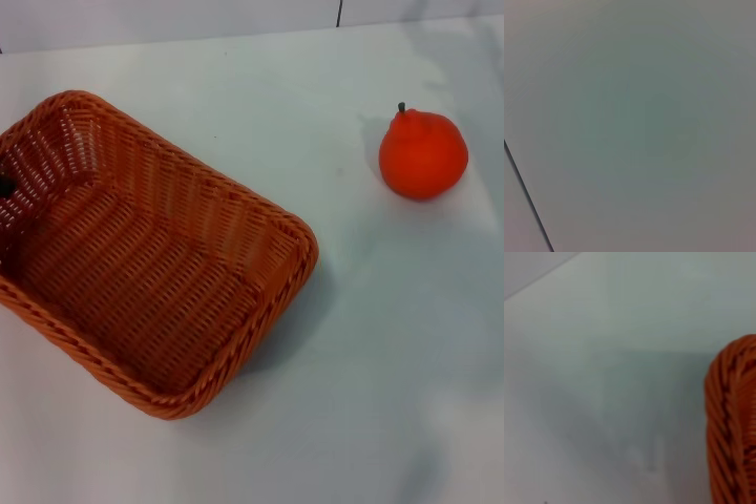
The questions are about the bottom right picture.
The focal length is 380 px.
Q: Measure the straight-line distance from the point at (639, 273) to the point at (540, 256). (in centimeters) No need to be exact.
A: 9 cm
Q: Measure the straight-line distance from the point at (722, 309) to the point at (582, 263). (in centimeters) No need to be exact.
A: 13 cm
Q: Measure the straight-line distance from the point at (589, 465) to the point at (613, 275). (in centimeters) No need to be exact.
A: 17 cm
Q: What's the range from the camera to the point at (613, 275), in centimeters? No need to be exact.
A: 33 cm
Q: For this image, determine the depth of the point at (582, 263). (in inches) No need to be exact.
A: 13 in
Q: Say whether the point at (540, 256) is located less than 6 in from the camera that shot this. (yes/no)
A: no
